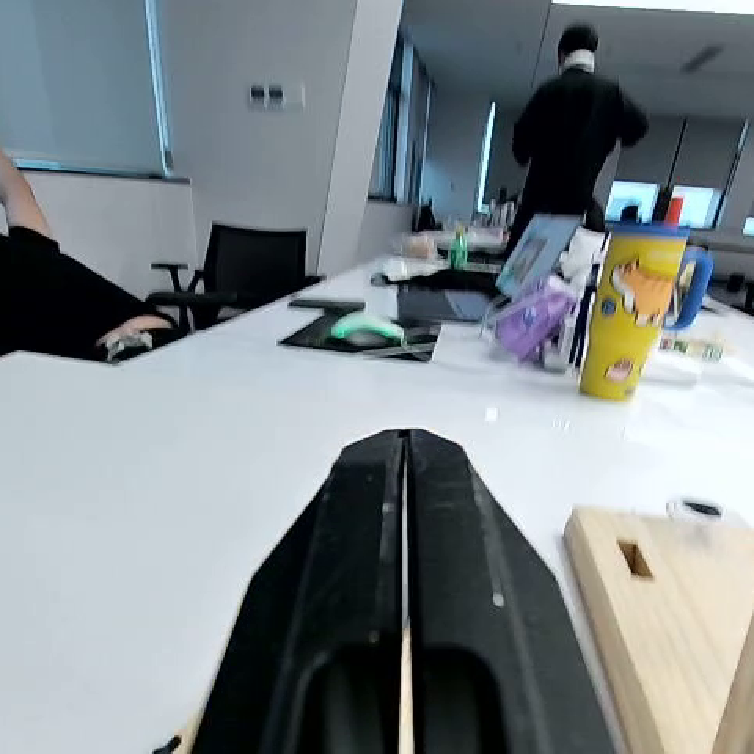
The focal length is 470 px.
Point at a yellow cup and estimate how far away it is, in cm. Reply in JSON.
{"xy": [644, 258], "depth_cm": 53.9}
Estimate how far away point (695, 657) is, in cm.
21.9
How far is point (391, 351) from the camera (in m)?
0.728
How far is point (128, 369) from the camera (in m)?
0.565
